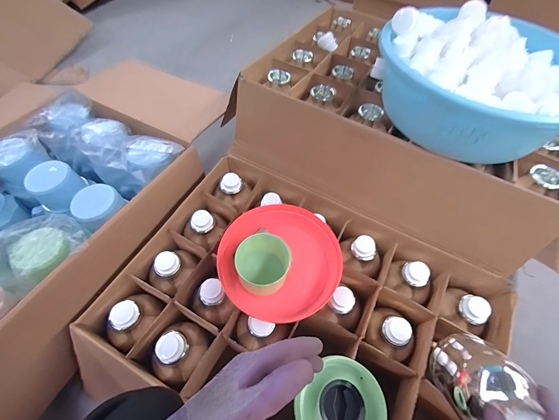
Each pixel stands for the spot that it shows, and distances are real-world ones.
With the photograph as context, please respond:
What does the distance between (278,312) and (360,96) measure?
482 mm

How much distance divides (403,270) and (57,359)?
682 mm

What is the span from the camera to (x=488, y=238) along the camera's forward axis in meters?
0.567

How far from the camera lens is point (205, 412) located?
0.760 feet

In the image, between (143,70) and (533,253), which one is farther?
(143,70)

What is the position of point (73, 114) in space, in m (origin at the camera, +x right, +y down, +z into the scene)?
(-0.531, -0.247, 0.755)

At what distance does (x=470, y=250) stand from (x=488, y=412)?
320 mm

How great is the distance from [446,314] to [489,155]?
0.317 meters

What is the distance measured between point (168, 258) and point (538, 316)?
963mm

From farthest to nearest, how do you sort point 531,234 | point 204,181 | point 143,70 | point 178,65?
1. point 178,65
2. point 143,70
3. point 204,181
4. point 531,234

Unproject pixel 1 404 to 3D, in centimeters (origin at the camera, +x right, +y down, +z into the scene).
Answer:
(-45.4, 31.7, 49.7)

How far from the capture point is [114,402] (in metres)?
0.298

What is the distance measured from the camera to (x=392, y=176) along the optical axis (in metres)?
0.648

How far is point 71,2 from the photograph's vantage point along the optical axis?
141.6cm

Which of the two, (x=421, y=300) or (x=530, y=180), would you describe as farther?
(x=421, y=300)

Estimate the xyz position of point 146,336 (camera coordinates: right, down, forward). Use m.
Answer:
(-0.237, 0.224, 0.534)

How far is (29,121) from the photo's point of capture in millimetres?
712

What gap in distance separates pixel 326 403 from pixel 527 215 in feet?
1.555

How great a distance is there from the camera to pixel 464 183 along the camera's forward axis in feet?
1.924

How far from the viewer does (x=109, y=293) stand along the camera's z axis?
0.567 meters

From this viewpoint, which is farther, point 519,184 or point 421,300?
point 421,300

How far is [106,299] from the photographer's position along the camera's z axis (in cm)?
56.6

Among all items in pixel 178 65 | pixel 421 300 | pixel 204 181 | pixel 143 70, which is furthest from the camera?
pixel 178 65
